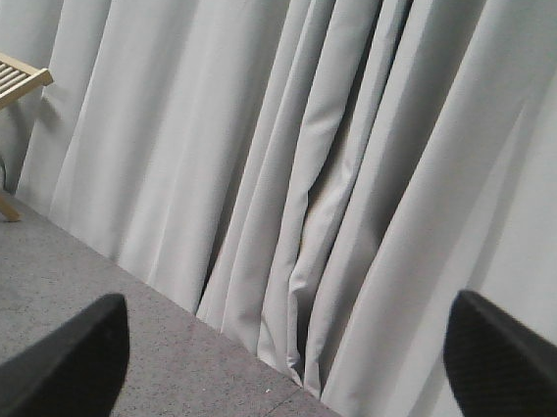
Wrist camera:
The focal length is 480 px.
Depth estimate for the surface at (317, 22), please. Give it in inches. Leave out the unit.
23.5
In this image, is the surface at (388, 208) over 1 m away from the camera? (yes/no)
no
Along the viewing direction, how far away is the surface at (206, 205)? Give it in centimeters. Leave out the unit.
72.6
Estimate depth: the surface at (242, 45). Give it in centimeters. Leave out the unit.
67.5
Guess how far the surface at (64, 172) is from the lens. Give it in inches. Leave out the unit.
34.9
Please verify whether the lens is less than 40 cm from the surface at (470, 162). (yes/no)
no
